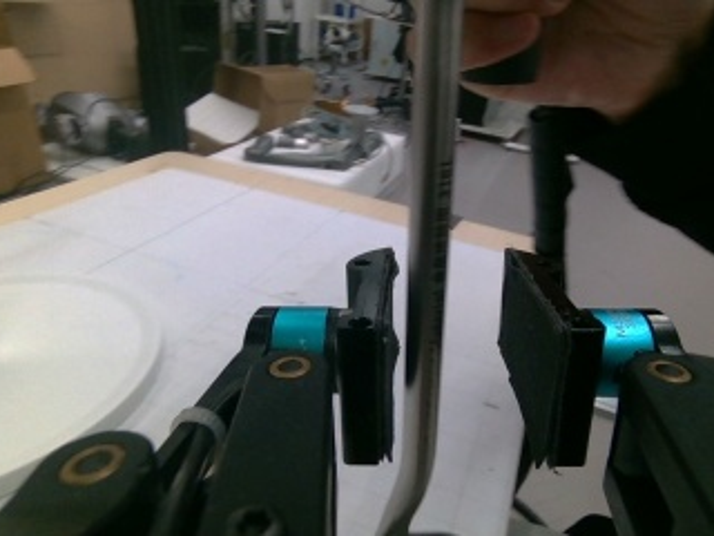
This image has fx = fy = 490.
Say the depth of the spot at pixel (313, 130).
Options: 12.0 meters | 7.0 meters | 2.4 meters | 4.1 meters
2.4 meters
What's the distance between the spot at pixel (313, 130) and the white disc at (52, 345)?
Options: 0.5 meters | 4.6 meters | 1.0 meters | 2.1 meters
2.1 meters
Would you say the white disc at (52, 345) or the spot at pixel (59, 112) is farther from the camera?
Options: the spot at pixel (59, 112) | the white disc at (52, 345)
the spot at pixel (59, 112)
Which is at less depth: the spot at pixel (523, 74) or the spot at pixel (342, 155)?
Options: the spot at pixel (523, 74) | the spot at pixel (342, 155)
the spot at pixel (523, 74)
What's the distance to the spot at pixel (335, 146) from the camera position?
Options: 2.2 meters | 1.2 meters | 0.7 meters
2.2 meters
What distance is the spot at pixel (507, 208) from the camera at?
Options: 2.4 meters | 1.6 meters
2.4 meters
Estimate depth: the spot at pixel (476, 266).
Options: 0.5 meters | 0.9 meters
0.5 meters
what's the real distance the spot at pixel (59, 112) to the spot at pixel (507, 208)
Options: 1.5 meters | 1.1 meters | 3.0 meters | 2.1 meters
2.1 meters
